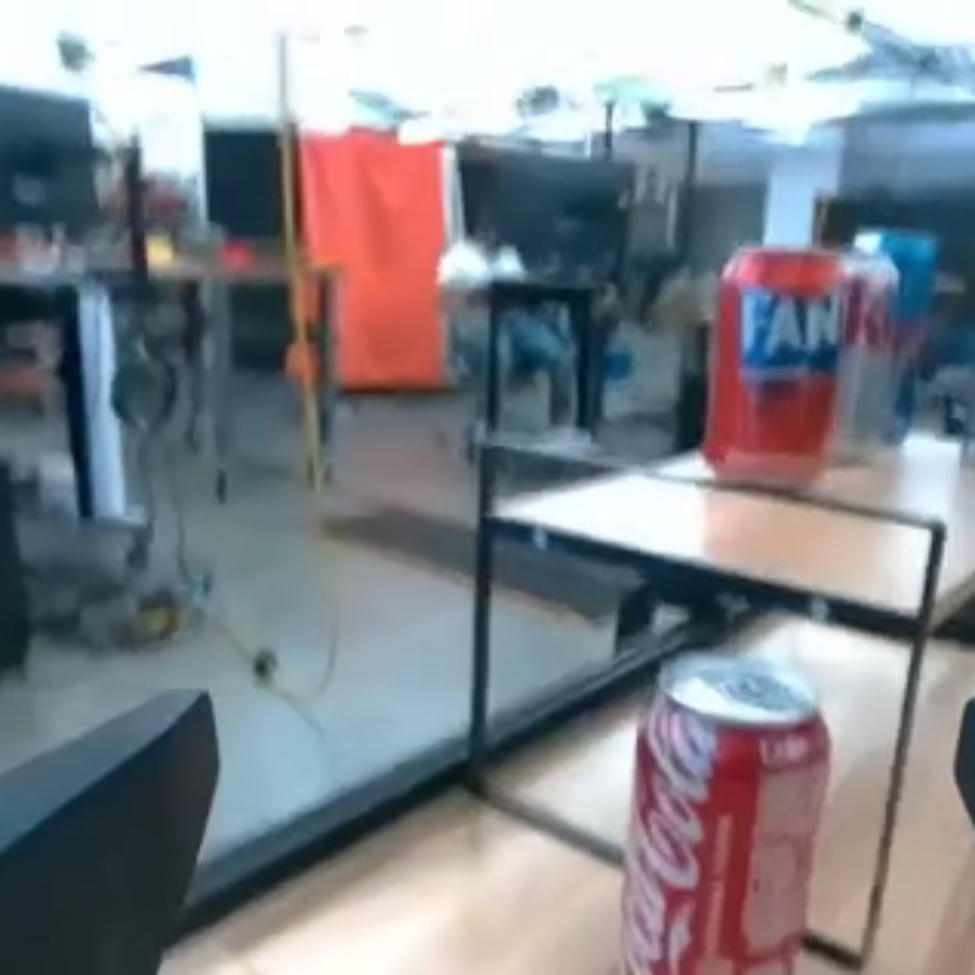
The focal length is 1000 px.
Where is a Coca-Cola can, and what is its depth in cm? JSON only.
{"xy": [733, 748], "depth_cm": 32.5}
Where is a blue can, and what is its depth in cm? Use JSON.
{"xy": [905, 247], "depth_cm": 63.8}
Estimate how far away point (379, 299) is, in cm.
486.8
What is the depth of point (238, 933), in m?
0.410
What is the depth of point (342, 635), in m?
3.048
